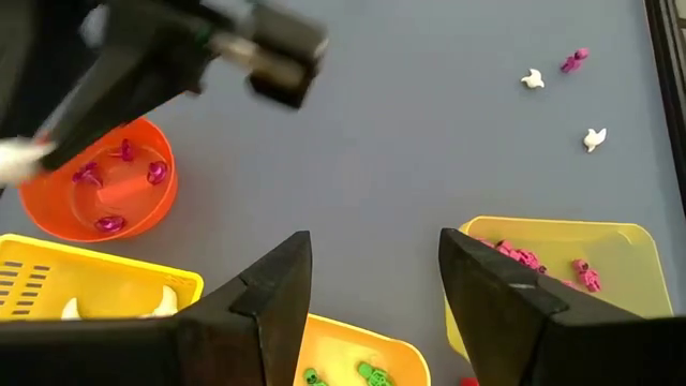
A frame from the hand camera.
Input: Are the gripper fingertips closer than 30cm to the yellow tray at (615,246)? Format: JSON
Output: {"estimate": false}
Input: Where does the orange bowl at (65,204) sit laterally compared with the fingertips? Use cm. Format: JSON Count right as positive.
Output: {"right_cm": -26.0}
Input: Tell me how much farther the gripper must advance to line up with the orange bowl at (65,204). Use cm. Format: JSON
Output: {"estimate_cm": 19.0}
